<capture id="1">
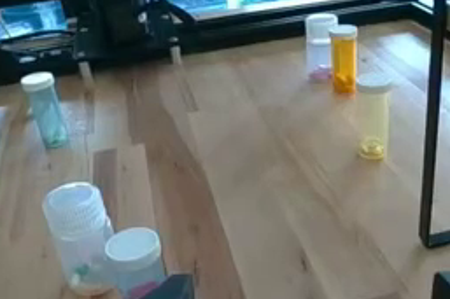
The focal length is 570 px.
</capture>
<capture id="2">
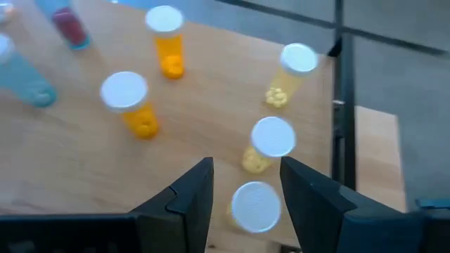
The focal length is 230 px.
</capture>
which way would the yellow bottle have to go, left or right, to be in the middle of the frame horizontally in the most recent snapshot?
Right

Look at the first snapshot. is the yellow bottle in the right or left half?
Right

